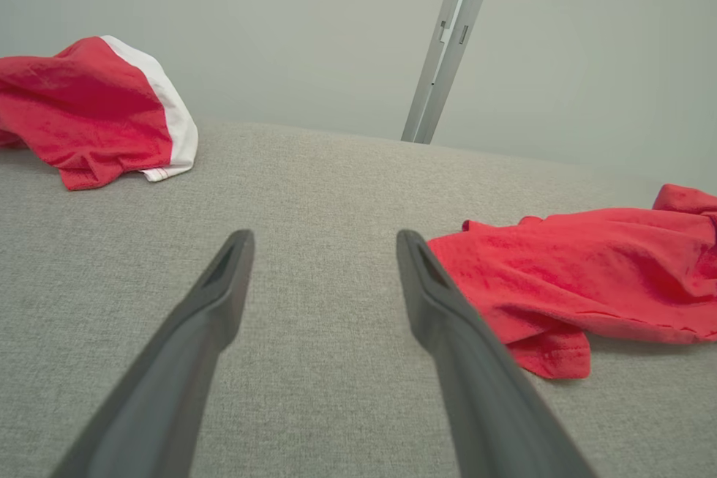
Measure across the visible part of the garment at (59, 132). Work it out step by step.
Physical span ≈ 10.5 cm
Opposite edges: (51, 57), (65, 185)
Apparent span = √((65 - 51)² + (185 - 57)²) = 129 px
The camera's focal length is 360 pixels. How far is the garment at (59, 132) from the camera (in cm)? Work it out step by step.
Distance = focal length · physical span / apparent span = 360 · 10.5 / 129 = 29.3 cm
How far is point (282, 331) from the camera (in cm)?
21.3
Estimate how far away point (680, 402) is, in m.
0.218
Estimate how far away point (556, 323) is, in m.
0.216
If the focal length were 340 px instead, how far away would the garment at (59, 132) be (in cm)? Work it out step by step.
Distance = focal length · physical span / apparent span = 340 · 10.5 / 129 = 27.7 cm
